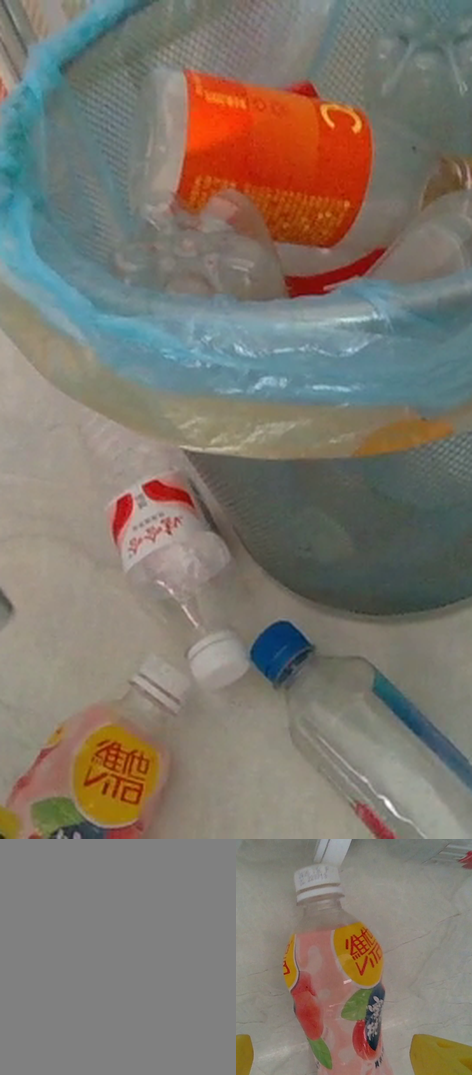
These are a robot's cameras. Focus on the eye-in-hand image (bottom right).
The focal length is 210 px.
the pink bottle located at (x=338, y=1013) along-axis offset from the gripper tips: 3.2 centimeters
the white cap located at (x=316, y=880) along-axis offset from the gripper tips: 7.0 centimeters
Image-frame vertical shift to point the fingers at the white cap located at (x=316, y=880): up
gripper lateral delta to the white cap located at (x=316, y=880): left 0.8 centimeters
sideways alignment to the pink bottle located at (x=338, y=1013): right 0.4 centimeters
